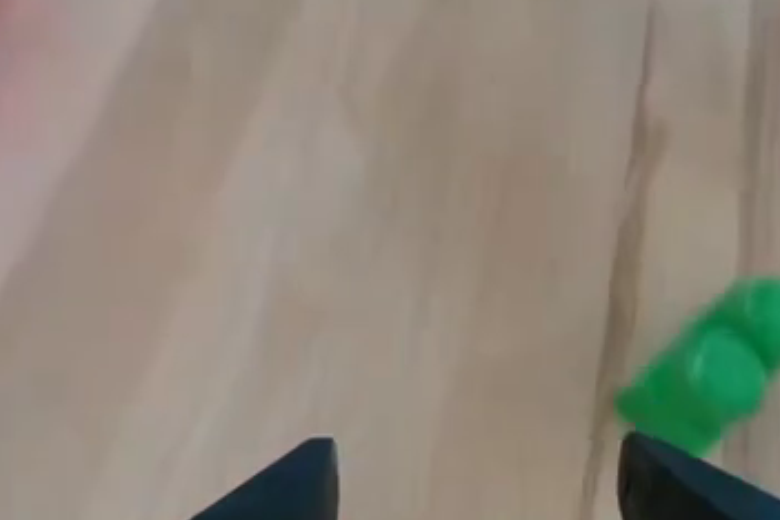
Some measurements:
The green block @ 721,358: nearer than 8 centimetres to the end effector's fingertips? Answer: Nope.
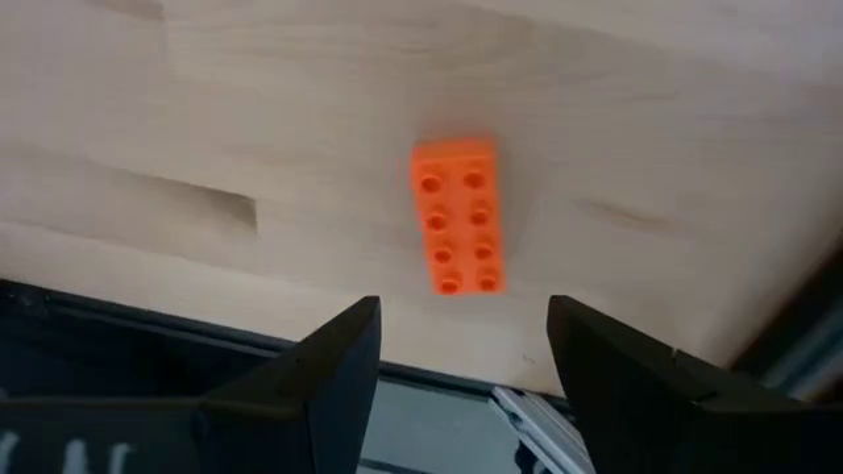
The orange brick: nearer than 10 centimetres to the end effector's fingertips? Answer: Yep.
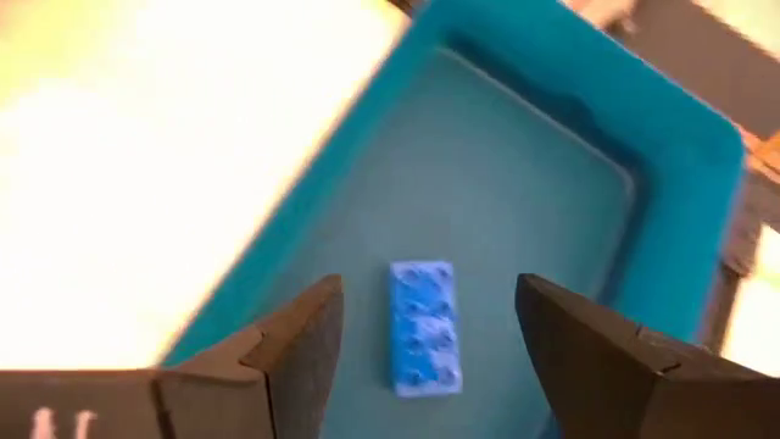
The blue block: nearer than 20 centimetres to the end effector's fingertips? Answer: Yep.
